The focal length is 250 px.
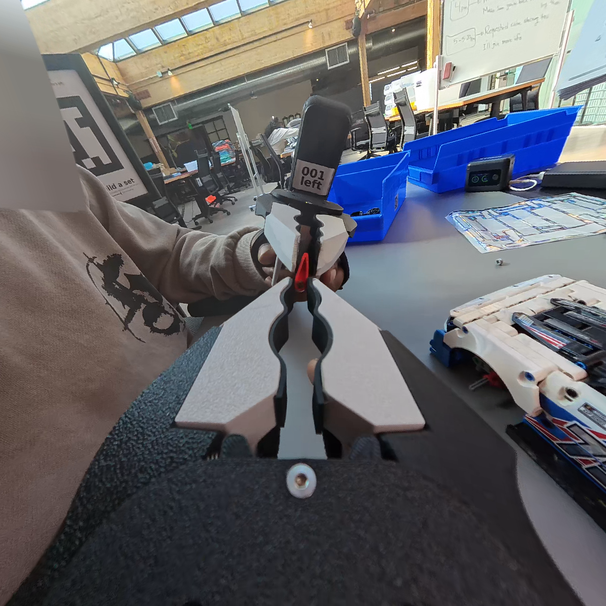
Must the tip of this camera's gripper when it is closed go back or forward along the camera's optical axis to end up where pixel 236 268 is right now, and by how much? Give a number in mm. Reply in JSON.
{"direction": "forward", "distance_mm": 200}

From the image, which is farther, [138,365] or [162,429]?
[138,365]

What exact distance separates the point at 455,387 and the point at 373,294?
0.516 ft

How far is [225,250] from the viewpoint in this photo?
0.35 metres

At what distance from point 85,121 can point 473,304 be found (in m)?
0.84

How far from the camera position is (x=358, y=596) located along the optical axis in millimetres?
37

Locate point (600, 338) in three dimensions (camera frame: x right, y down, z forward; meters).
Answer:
(0.175, 0.021, 0.150)

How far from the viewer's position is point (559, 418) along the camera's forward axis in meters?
0.14

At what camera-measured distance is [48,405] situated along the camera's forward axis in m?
0.17

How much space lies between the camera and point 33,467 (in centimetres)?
15.3

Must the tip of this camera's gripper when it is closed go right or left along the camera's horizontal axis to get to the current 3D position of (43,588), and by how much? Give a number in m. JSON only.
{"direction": "left", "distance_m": 0.041}

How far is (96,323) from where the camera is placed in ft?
0.74

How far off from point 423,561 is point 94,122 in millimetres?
874

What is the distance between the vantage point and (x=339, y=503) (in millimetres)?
47

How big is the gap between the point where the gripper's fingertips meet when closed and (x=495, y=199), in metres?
0.53

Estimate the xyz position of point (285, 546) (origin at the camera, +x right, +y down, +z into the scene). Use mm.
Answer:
(-3, 40, 42)

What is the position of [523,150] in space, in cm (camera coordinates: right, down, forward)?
(47.7, -33.1, 55.0)

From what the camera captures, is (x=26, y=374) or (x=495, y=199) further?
(x=495, y=199)

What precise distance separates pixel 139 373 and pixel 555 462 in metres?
0.31

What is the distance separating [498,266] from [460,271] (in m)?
0.04

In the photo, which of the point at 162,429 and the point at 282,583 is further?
the point at 162,429

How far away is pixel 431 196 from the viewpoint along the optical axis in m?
0.60

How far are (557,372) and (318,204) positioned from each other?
210mm

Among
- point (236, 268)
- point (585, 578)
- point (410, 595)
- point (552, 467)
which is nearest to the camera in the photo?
point (410, 595)

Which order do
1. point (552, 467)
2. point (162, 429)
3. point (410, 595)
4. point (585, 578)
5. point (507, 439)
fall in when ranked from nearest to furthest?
point (410, 595) < point (162, 429) < point (585, 578) < point (552, 467) < point (507, 439)

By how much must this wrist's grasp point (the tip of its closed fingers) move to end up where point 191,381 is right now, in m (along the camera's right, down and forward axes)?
(-0.033, 0.037, -0.078)

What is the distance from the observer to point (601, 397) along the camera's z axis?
127 mm
